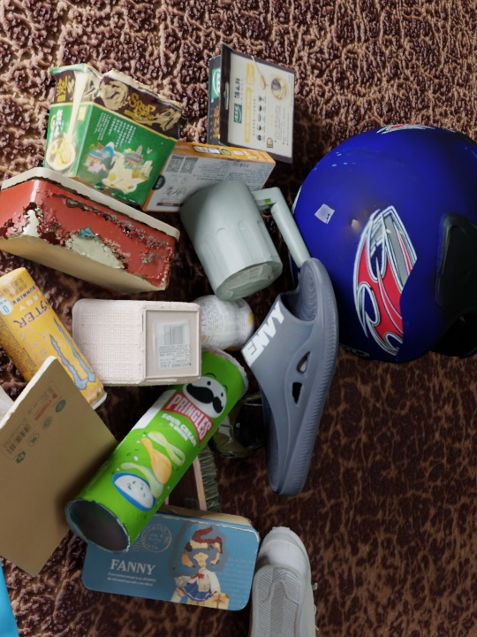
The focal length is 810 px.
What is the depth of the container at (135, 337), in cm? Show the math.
Edges: (73, 339), (201, 339)
Physical span across the line of sight ≈ 12.6 cm
Apparent span = 201 − 73 = 128 px
Depth = focal length × physical span / apparent span = 810 × 12.6 / 128 = 79.7 cm
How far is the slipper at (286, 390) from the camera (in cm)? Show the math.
Edges: (325, 269), (270, 485)
Physical span across the line of sight ≈ 23.9 cm
Apparent span = √((325 − 270)² + (485 − 269)²) = 223 px
Depth = focal length × physical span / apparent span = 810 × 23.9 / 223 = 86.8 cm
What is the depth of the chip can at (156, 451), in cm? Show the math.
Edges: (238, 361), (84, 540)
Physical span across the line of sight ≈ 23.3 cm
Apparent span = √((238 − 84)² + (540 − 361)²) = 236 px
Depth = focal length × physical span / apparent span = 810 × 23.3 / 236 = 80.0 cm
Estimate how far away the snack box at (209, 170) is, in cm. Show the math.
Edges: (142, 208), (275, 163)
Physical span across the line of sight ≈ 15.4 cm
Apparent span = √((275 − 142)² + (208 − 163)²) = 140 px
Depth = focal length × physical span / apparent span = 810 × 15.4 / 140 = 89.1 cm
